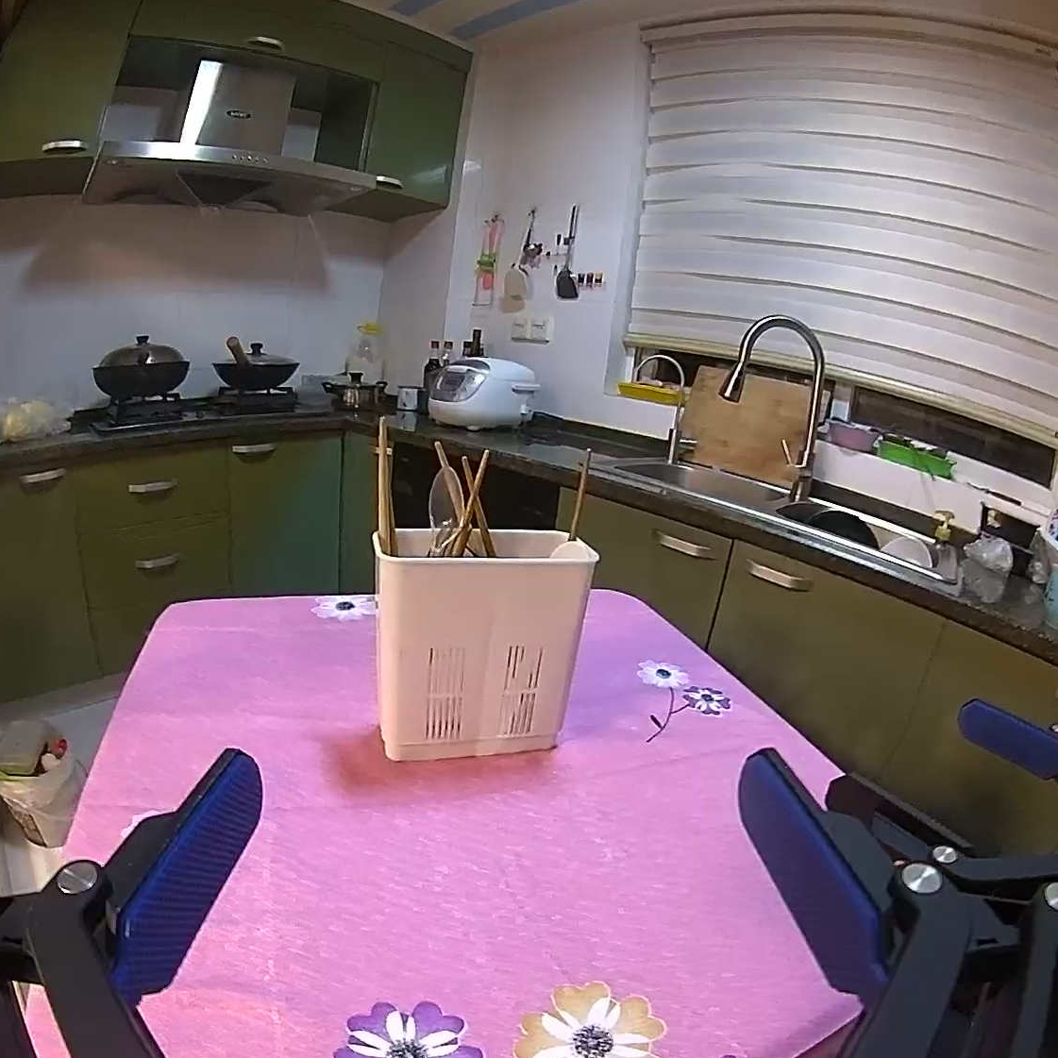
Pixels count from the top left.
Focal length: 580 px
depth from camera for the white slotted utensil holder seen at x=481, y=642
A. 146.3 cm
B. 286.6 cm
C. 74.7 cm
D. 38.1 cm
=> D. 38.1 cm
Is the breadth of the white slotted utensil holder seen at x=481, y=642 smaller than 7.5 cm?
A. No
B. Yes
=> A. No
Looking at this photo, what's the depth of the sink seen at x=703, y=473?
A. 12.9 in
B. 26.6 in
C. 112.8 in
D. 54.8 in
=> D. 54.8 in
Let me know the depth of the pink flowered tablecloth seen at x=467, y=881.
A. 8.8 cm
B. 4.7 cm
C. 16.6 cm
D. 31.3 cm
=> D. 31.3 cm
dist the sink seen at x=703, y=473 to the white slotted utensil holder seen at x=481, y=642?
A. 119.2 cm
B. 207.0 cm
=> A. 119.2 cm
